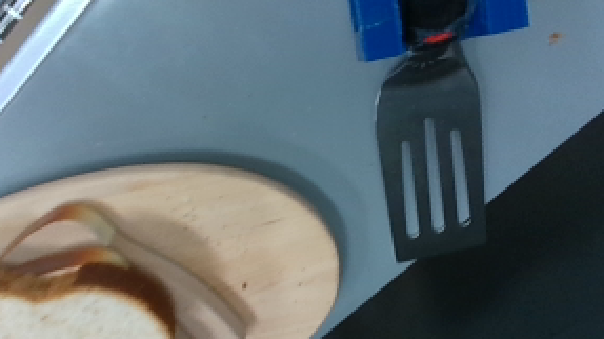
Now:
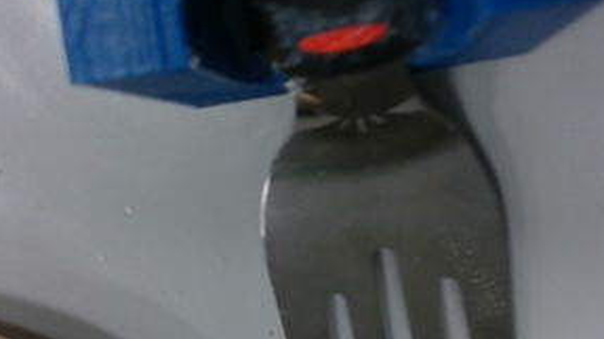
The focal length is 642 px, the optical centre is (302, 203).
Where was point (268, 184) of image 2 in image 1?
[379, 94]
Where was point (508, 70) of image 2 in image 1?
[481, 35]
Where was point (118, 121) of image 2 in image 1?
[308, 67]
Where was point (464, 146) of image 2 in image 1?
[464, 69]
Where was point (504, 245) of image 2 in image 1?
[479, 112]
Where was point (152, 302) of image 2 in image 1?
[316, 153]
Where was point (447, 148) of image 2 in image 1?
[457, 70]
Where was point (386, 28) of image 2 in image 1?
[452, 33]
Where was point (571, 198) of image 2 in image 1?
[507, 89]
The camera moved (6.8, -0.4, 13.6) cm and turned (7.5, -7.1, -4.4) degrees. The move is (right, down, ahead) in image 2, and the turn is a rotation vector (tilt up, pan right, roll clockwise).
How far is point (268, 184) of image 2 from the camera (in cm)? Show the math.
Same point in image 1: (379, 94)
Lens distortion: small
Corrected for the turn = (379, 94) rotated by (-7.5, 7.1, 4.4) degrees = (465, 187)
Shift in x = 465 − 268 = 197 px
Pixels from centre = 465 − 302 = 163 px
Depth = (focal length × move right − pixels from centre × move ahead) / shift = (642 × 6.8 − 163 × 13.6) / 197 = (4365.6 − 2216.8) / 197 = 2148.8 / 197 = 10.9 cm
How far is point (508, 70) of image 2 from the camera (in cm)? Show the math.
Same point in image 1: (481, 35)
Lens distortion: small
Corrected for the turn = (481, 35) rotated by (-7.5, 7.1, 4.4) degrees = (574, 134)
Shift in x = 574 − 508 = 66 px
Pixels from centre = 574 − 302 = 272 px
Depth = (focal length × move right − pixels from centre × move ahead) / shift = (642 × 6.8 − 272 × 13.6) / 66 = (4365.6 − 3699.2) / 66 = 666.4 / 66 = 10.1 cm
